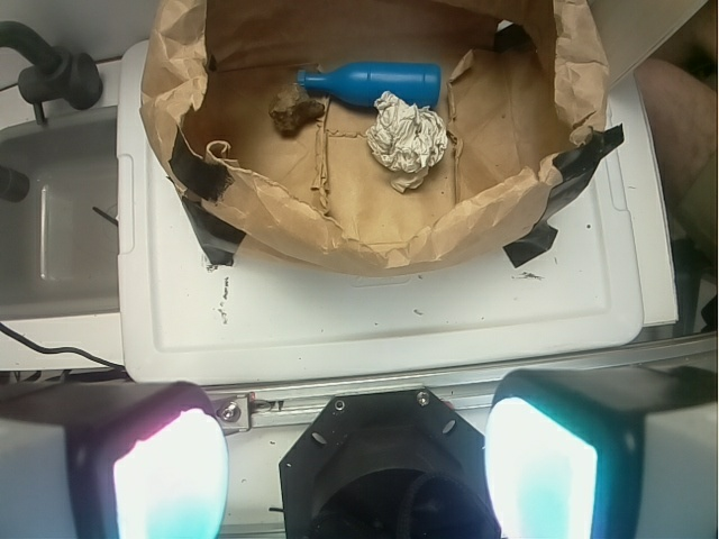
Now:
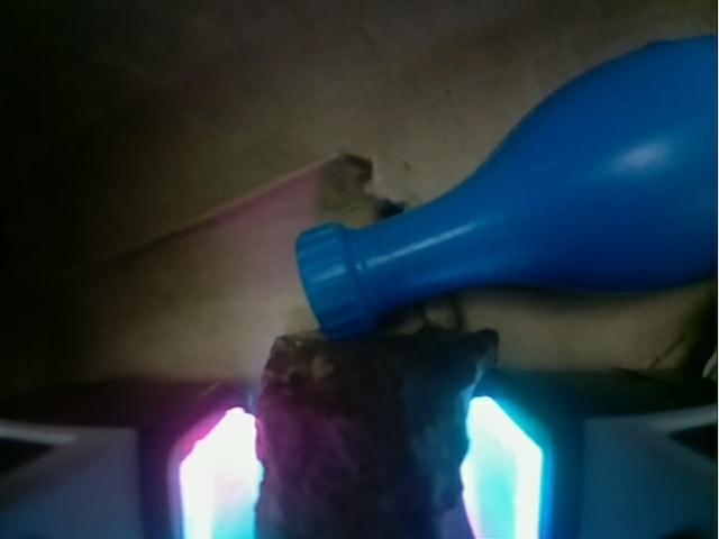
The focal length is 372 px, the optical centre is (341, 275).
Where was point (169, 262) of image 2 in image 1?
[266, 73]
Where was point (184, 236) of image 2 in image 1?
[271, 69]
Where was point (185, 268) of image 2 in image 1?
[269, 75]
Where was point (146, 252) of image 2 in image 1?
[262, 69]
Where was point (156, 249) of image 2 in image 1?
[264, 69]
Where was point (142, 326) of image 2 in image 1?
[255, 84]
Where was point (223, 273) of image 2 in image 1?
[276, 79]
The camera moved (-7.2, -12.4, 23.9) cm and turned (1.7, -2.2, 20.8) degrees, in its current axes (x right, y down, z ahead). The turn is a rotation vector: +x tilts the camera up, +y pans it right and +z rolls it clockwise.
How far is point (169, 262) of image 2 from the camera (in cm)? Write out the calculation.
Match in image 1: (266, 73)
Lens distortion: small
Without the rotation = (266, 73) rotated by (-1.7, 2.2, -20.8) degrees = (218, 125)
Parallax in y = 125 - 262 = -137 px
Pixels from centre = 125 - 275 = -150 px
Depth = (focal length * move down - pixels from centre * move ahead) / parallax = (372 * (-12.4) - (-150) * 23.9) / (-137) = (-4612.8 - (-3585)) / (-137) = -1027.8 / (-137) = 7.5 cm
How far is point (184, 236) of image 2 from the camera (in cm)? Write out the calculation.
Match in image 1: (271, 69)
Lens distortion: small
Without the rotation = (271, 69) rotated by (-1.7, 2.2, -20.8) degrees = (222, 119)
Parallax in y = 119 - 236 = -117 px
Pixels from centre = 119 - 275 = -156 px
Depth = (focal length * move down - pixels from centre * move ahead) / parallax = (372 * (-12.4) - (-156) * 23.9) / (-117) = (-4612.8 - (-3728.4)) / (-117) = -884.4 / (-117) = 7.6 cm
